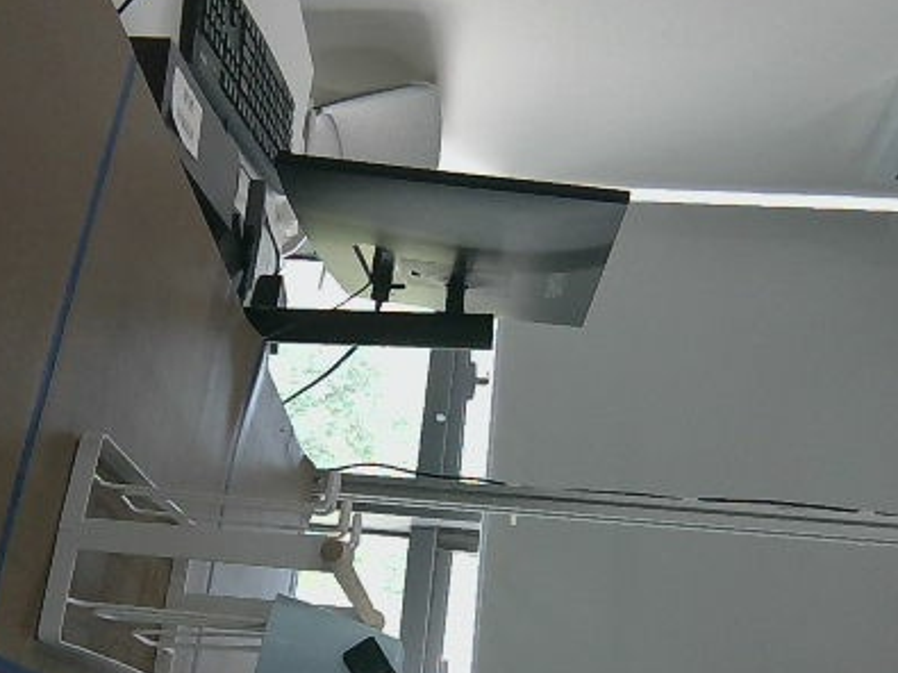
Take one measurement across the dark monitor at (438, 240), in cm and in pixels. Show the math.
Physical size: about 31.2 cm
Edges: (301, 225), (606, 259)
Apparent size = sqrt((606 - 301)^2 + (259 - 225)^2) = 307 px
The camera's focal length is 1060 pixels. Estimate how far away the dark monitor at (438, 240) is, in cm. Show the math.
Distance from the camera = focal length * physical size / apparent size = 1060 * 31.2 / 307 = 107.7 cm
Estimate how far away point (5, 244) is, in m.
0.547
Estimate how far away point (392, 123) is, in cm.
245.4
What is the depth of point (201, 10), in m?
1.082
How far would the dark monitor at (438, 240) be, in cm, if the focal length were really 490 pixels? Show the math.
Distance from the camera = focal length * physical size / apparent size = 490 * 31.2 / 307 = 49.8 cm
